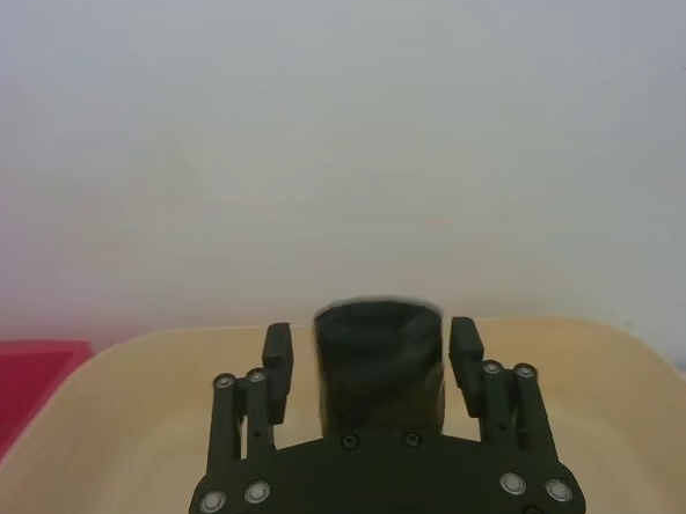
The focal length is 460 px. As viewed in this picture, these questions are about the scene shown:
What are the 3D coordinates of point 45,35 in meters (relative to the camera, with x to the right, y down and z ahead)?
(-0.164, -0.122, 0.250)

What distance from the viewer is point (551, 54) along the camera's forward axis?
0.25 meters

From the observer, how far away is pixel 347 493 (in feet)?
0.34

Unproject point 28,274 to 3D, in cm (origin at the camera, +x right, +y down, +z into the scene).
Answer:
(-22.8, 1.3, 33.3)

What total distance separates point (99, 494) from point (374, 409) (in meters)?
0.23

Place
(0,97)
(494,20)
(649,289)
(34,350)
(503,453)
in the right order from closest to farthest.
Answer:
(503,453) → (494,20) → (0,97) → (34,350) → (649,289)

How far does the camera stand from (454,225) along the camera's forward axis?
0.31 metres

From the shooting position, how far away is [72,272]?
0.33 metres

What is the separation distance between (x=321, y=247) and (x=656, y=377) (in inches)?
9.09

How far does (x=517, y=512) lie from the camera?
0.10m

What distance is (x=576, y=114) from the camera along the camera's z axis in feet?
0.88

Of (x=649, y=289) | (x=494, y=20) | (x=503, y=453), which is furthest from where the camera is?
(x=649, y=289)

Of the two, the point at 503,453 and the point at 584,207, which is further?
the point at 584,207

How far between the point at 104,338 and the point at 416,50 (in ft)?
1.02

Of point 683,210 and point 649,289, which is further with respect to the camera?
point 649,289

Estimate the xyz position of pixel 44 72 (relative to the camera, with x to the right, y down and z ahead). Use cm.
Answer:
(-17.1, -10.6, 26.1)

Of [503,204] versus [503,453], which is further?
[503,204]

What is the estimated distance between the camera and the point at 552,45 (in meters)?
0.25

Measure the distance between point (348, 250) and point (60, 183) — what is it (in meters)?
0.19

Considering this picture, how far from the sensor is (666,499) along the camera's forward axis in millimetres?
262

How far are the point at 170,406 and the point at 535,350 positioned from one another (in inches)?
10.27

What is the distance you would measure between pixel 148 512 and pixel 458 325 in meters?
0.23

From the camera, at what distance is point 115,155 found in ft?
0.94
